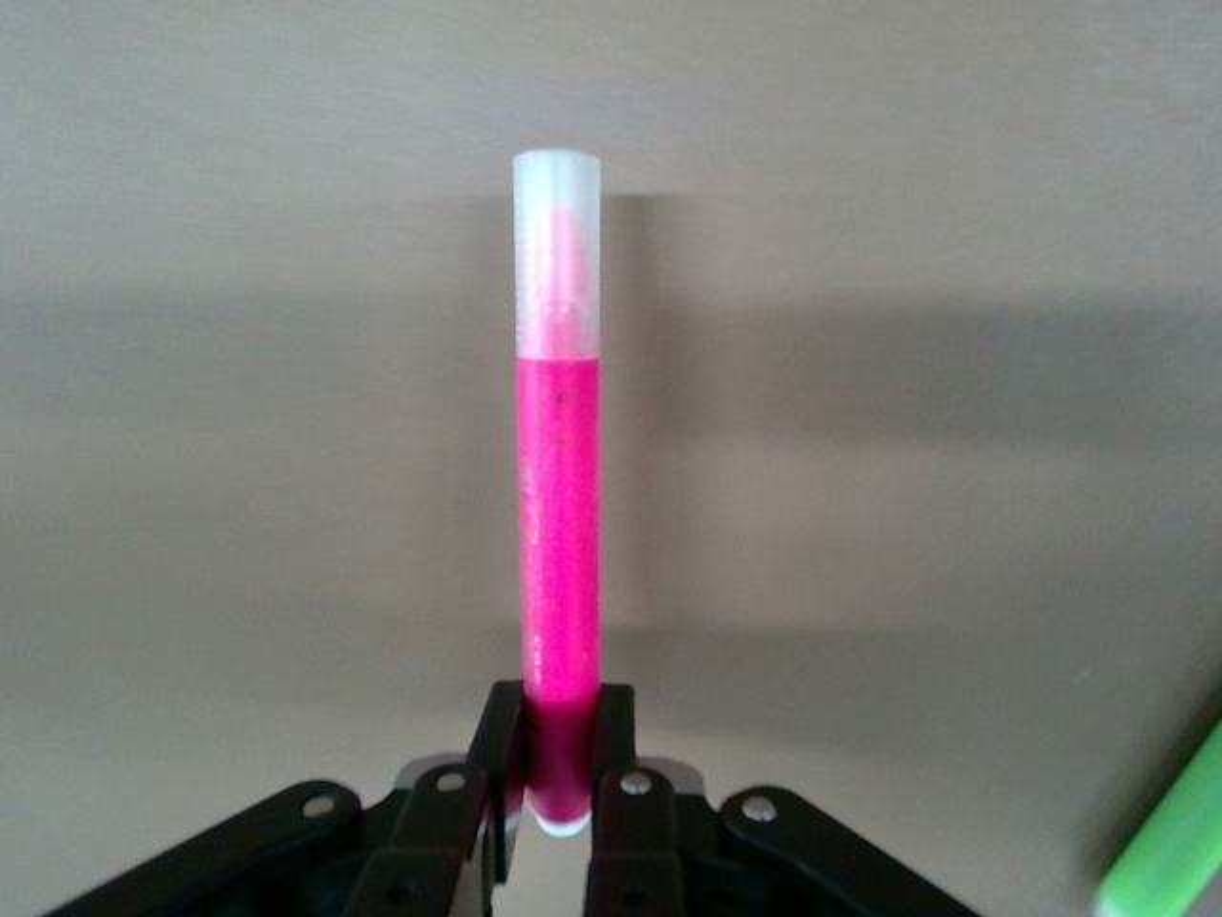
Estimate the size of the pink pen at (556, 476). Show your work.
Real size ≈ 12.7 cm
Edge pixels: (556, 149), (556, 833)
Size in pixels = 833 - 149 = 684 px
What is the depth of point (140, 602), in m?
0.20
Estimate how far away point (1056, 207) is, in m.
0.14
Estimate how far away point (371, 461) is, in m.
0.18
